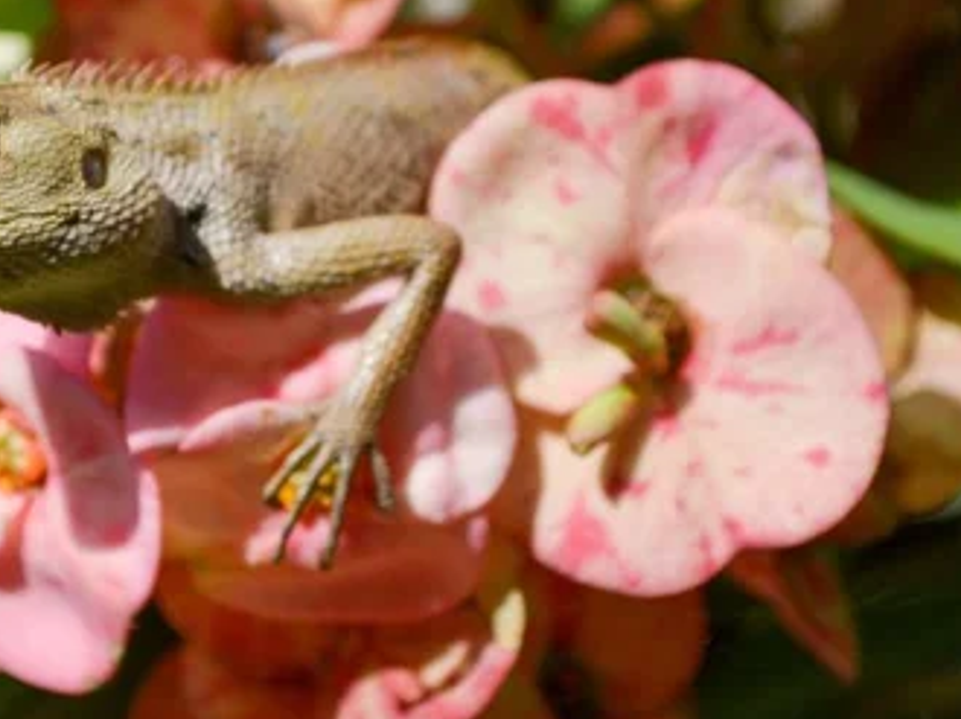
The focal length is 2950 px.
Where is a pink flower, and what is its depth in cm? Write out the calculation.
Position in the image: (665, 324)
Opposite edges: (595, 85), (729, 557)
Span in the image = √((729 − 595)² + (557 − 85)²) = 491 px
Real span ≈ 3.4 cm
Distance from the camera = focal length × real span / span in the image = 2950 × 3.4 / 491 = 20.4 cm
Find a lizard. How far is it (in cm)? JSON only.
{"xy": [173, 205], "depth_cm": 21.1}
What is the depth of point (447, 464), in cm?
20.0
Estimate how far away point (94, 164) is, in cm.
20.5
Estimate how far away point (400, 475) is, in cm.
20.3
